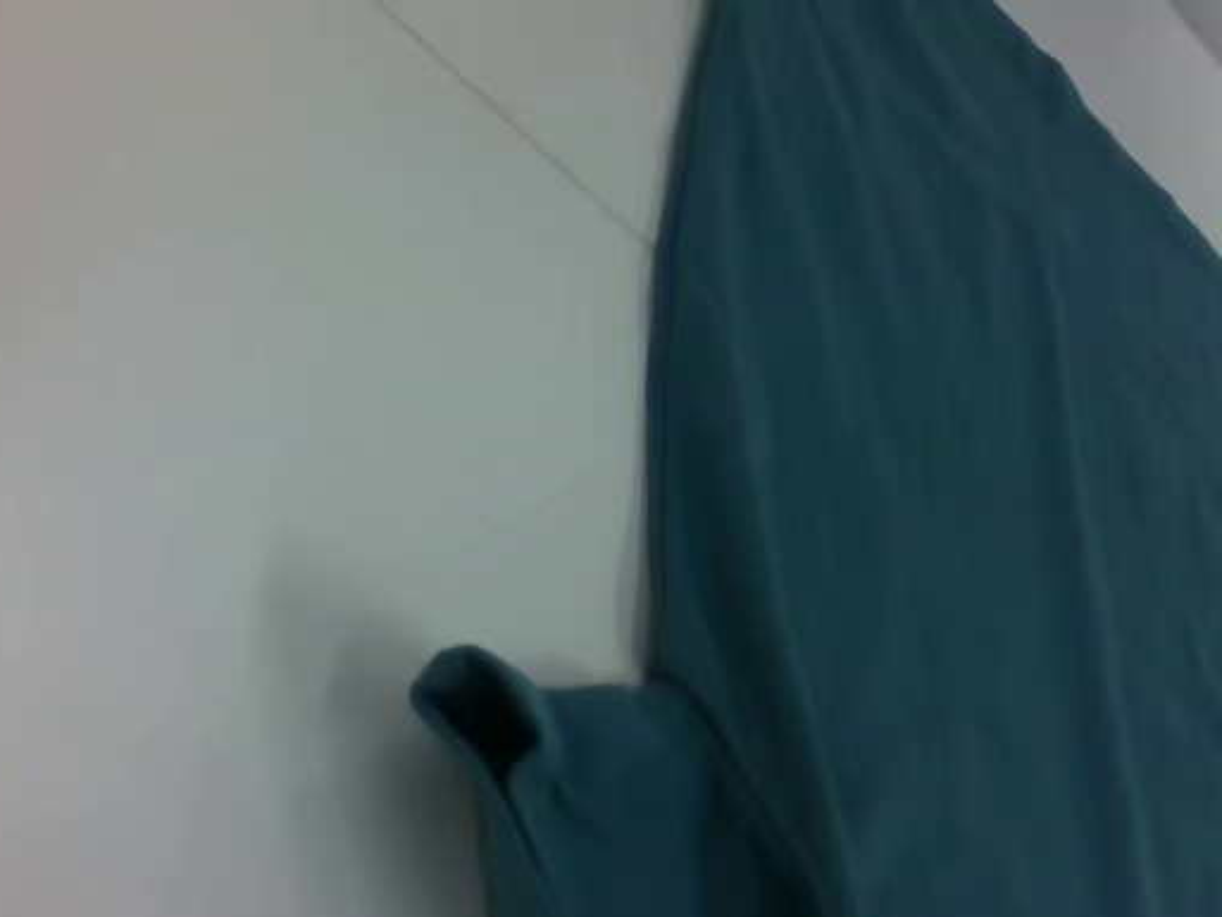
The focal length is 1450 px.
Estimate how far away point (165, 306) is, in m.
0.232
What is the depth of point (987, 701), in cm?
34.5
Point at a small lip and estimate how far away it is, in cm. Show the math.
Location: (484, 710)
Edges: (434, 658), (532, 756)
Size in the image = √((532 − 434)² + (756 − 658)²) = 139 px
Real size ≈ 2.3 cm
Distance = focal length × real size ÷ size in the image = 1450 × 2.3 ÷ 139 = 24.0 cm
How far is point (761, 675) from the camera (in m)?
0.285
